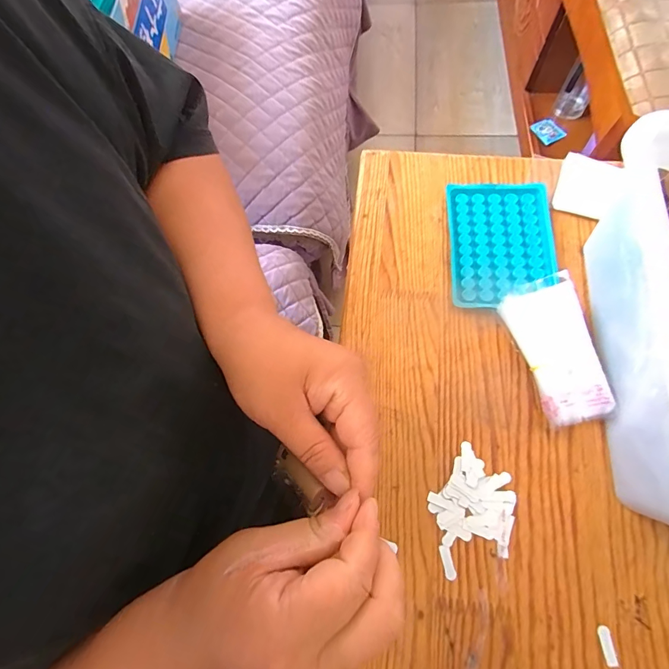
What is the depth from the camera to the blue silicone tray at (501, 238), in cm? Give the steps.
Edge pixels: (495, 183), (495, 309)
Actual size parallel to the image plane ≈ 11.6 cm
Size in pixels = 309 − 183 = 126 px
Focal length ≈ 380 px
Depth = focal length × actual size / size in pixels = 380 × 11.6 / 126 = 35.0 cm
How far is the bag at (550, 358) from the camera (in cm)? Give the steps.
Edge pixels: (529, 283), (583, 422)
Actual size parallel to the image plane ≈ 12.2 cm
Size in pixels = √((583 − 529)² + (422 − 283)²) = 149 px
Depth = focal length × actual size / size in pixels = 380 × 12.2 / 149 = 31.1 cm
